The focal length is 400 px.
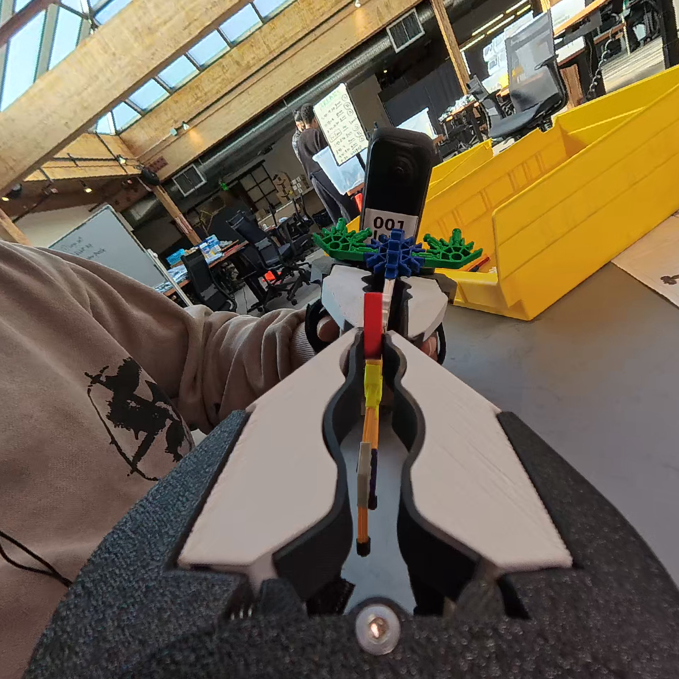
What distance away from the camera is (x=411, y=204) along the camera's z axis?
288mm

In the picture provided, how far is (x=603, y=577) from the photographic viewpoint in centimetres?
5.4

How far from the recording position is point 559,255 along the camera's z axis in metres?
0.318

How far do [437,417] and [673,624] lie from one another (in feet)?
0.176

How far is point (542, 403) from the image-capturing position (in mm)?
240

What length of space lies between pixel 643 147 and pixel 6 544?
0.525 metres

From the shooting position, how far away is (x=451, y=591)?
6.6cm

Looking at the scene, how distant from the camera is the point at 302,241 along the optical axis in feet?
15.217

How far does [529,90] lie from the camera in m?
3.336

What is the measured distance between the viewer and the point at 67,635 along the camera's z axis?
0.055 meters

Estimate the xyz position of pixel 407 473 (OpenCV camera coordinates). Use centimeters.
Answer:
(1.5, 2.7, 7.7)

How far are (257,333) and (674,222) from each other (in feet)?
1.323

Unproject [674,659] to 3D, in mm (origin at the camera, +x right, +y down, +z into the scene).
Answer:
(45, 42, 44)

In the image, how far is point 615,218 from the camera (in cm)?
32.5

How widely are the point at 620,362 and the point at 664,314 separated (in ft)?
0.172

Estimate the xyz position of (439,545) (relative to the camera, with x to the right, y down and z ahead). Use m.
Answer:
(0.018, 0.036, 0.064)
